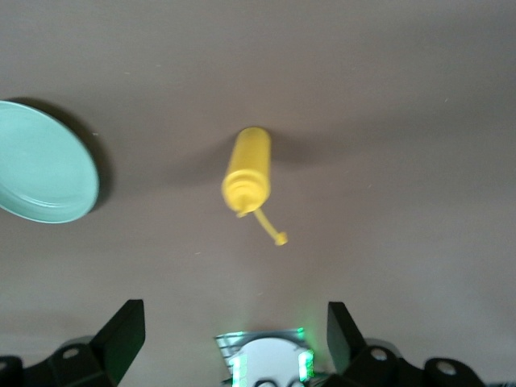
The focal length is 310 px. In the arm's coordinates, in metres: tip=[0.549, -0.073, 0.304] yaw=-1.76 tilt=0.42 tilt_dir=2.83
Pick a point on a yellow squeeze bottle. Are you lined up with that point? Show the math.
Yellow squeeze bottle: pixel (246, 185)
Going straight down, the gripper lands at: (260, 125)
Error right in the image: about -0.009 m
Error up in the image: about -0.015 m
Image right, in the arm's axes = (cos(yaw), sin(yaw)) = (cos(-1.76), sin(-1.76)) = (-0.188, -0.982)
Image up, in the arm's axes = (-sin(yaw), cos(yaw)) = (0.982, -0.188)
Move = error right * image right + error up * image up = -0.009 * (-0.188, -0.982) + (-0.015) * (0.982, -0.188) = (-0.013, 0.012) m
Goal = tip + move = (0.549, -0.073) + (-0.013, 0.012) = (0.536, -0.061) m
Length of the move = sqrt((-0.013)^2 + 0.012^2) = 0.018 m
Lined up (within 0.02 m)? 0.018 < 0.02, so yes
